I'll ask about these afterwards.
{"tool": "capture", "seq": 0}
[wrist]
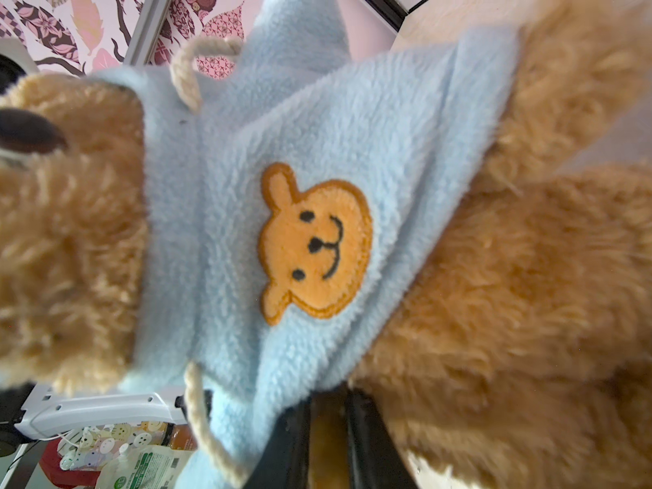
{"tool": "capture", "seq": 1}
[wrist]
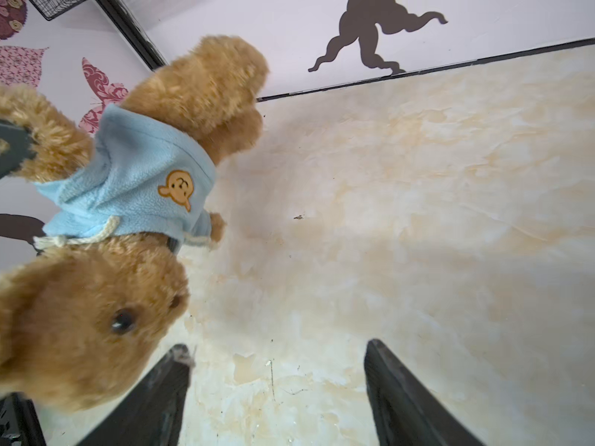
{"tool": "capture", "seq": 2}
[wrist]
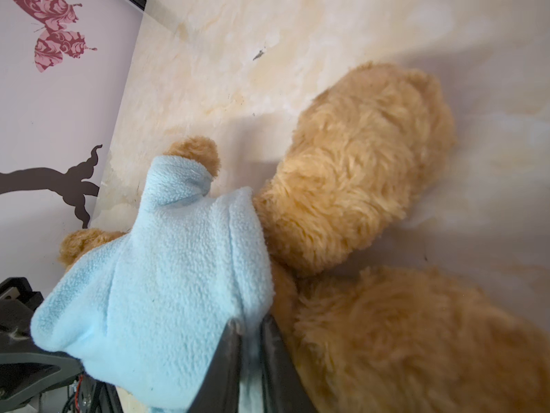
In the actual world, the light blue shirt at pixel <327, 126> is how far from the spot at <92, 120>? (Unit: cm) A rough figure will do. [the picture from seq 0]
6 centimetres
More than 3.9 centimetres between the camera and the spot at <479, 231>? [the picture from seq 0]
yes
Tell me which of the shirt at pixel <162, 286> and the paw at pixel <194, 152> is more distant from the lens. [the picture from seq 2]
the paw
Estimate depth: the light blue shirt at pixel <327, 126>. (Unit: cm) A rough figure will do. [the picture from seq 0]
7 centimetres
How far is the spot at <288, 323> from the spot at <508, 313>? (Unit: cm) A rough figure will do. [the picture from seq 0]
6 centimetres
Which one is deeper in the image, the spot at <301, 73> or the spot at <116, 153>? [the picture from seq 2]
the spot at <116, 153>
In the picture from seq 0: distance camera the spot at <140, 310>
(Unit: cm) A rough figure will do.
7 centimetres
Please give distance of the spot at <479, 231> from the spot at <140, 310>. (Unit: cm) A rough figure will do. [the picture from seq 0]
9 centimetres
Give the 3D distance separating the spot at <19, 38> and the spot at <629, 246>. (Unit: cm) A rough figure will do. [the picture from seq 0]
81 centimetres
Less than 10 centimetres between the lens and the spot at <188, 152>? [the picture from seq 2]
no
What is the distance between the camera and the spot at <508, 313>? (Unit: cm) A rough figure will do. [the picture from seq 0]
7 centimetres
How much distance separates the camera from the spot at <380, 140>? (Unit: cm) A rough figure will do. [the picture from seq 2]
9 centimetres
